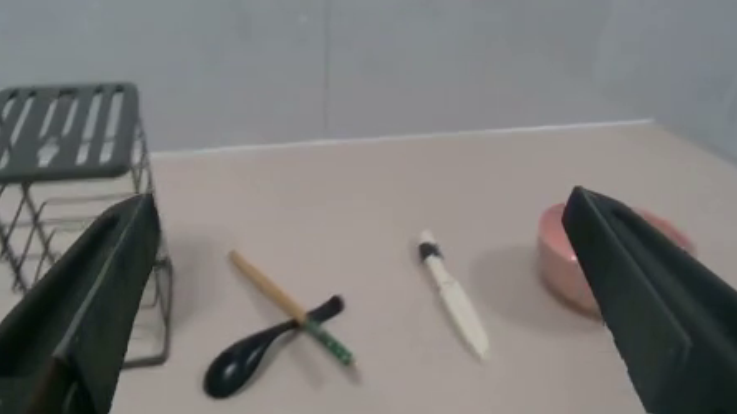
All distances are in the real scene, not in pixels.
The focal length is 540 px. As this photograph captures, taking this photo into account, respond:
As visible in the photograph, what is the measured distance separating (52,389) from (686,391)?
9.6 cm

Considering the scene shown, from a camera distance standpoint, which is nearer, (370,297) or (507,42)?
(370,297)

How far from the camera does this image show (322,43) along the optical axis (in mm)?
832

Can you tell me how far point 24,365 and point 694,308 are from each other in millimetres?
106

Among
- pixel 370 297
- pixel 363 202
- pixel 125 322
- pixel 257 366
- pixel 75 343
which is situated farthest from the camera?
pixel 363 202

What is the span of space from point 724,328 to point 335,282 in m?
0.517

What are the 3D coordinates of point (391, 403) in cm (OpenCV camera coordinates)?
(1.9, 16.5, 45.2)

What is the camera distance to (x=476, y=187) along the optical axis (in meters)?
0.812

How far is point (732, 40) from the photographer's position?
1.028m

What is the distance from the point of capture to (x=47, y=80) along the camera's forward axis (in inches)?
29.49

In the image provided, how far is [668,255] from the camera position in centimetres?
10.4

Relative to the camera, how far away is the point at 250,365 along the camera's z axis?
450mm

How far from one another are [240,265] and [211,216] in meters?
0.134

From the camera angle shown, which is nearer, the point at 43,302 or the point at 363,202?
the point at 43,302

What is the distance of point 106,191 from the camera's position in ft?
2.427

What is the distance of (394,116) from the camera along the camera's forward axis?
36.46 inches

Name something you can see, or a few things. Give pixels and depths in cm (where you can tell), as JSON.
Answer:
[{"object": "pink bowl", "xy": [568, 262]}, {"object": "black wire rack", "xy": [62, 192]}, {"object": "black spoon", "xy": [234, 368], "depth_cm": 44.2}, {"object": "white knife", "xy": [454, 297], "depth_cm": 57.0}]

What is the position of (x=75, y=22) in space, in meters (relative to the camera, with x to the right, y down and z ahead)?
(-0.402, -0.254, 0.725)
